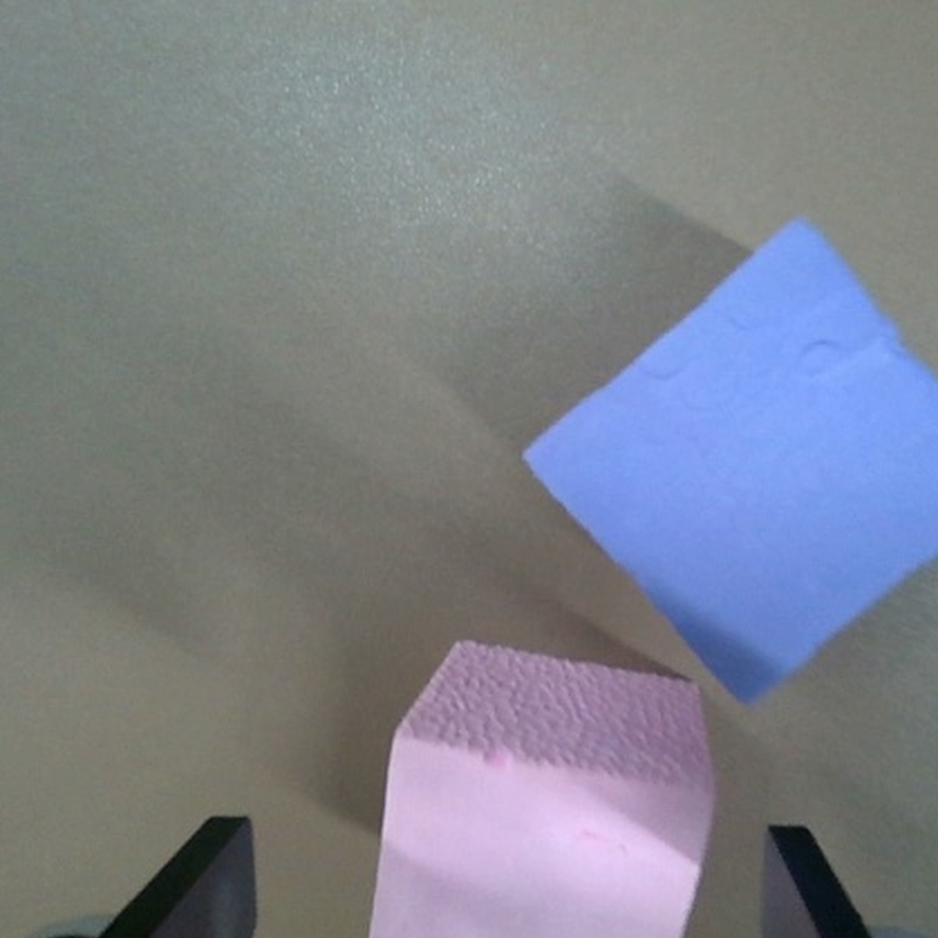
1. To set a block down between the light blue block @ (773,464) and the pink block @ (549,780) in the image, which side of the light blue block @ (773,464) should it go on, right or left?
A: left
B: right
A
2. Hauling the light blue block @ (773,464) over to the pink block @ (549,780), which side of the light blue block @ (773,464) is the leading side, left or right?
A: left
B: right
A
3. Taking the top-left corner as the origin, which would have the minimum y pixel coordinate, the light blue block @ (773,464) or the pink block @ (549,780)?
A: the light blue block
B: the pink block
A
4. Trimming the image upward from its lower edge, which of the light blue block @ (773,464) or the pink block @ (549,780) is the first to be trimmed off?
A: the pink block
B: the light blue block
A
